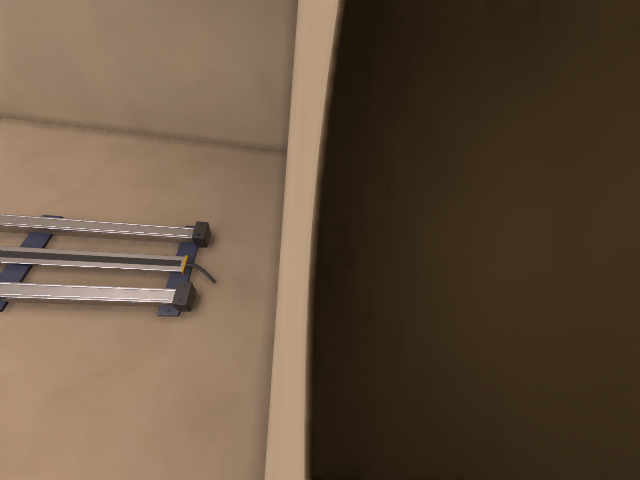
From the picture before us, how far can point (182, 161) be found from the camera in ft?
3.700

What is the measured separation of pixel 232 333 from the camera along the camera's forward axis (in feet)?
2.549

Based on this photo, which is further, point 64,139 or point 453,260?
point 64,139

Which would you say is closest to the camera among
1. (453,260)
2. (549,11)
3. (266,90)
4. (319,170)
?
(549,11)

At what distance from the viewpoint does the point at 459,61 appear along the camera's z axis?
5.21 inches

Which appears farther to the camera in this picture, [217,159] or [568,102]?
[217,159]

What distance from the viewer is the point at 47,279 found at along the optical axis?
77.7cm

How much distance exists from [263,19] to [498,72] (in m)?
1.017

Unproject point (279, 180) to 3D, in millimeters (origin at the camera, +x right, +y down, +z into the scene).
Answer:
(-178, -261, 1158)

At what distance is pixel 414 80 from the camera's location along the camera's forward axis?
0.180 m

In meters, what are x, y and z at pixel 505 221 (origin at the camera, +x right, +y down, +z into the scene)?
(0.069, -0.007, 0.098)

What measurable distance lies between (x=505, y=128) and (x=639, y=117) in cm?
4.1

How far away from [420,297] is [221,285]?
2.632 ft

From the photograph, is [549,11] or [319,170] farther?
[319,170]

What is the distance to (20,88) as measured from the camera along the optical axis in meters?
1.007

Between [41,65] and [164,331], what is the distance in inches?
41.80

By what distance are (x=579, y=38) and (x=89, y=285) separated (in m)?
1.010

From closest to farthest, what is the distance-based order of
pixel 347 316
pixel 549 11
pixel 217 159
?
1. pixel 549 11
2. pixel 347 316
3. pixel 217 159

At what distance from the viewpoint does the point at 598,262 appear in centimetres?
6.9

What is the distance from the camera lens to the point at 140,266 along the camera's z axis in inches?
32.17

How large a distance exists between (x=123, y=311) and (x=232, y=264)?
32.6cm

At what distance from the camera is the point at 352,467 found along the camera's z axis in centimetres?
25.0

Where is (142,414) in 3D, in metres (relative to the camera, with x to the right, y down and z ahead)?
(-0.431, 0.424, 0.641)
